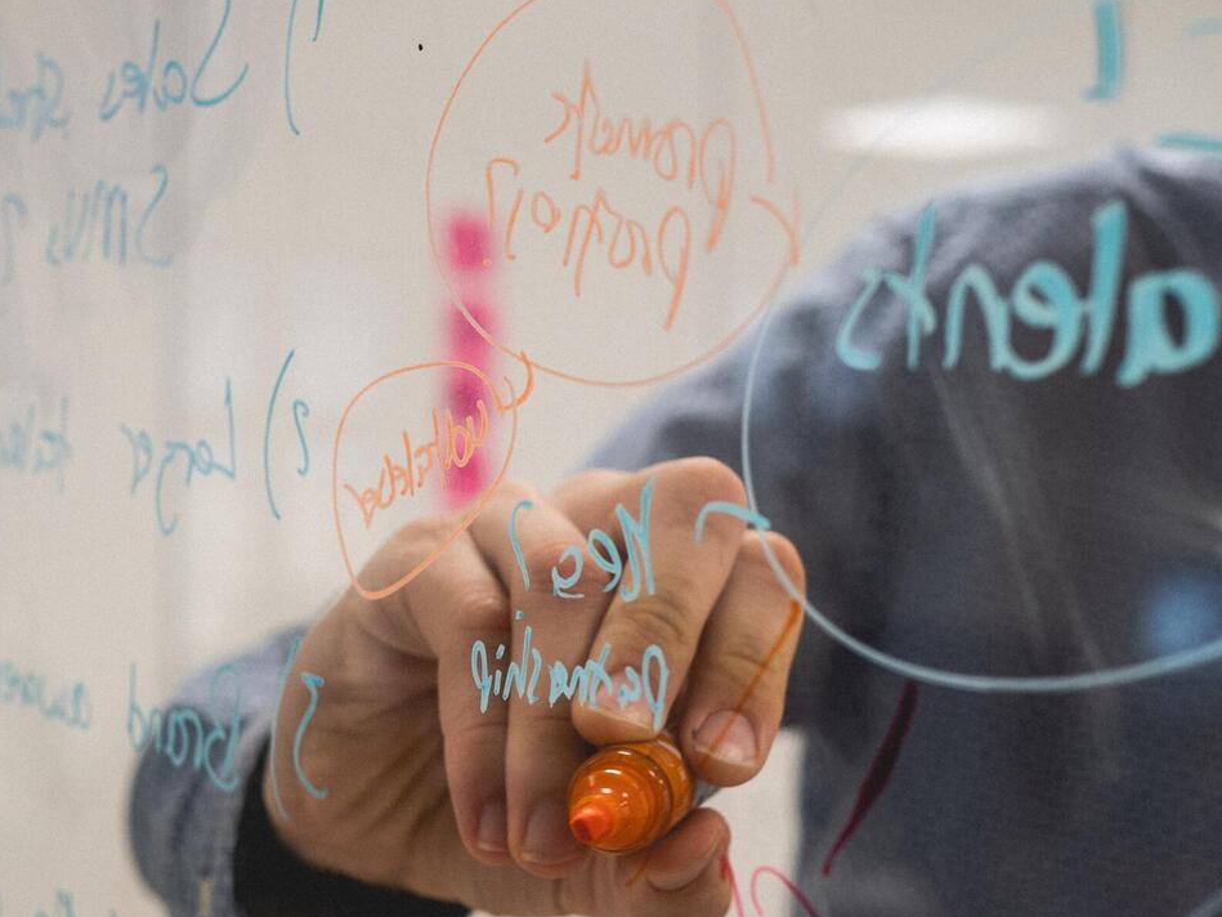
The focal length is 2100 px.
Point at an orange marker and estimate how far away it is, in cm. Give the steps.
Pixel: (630, 795)
Edge pixels: (569, 826), (685, 765)
Size in the image = √((685 − 569)² + (826 − 765)²) = 131 px
Physical size ≈ 2.3 cm
Distance from the camera = focal length × physical size / size in the image = 2100 × 2.3 / 131 = 36.9 cm
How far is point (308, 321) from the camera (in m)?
0.456
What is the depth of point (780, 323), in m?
0.361
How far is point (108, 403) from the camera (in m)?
0.530
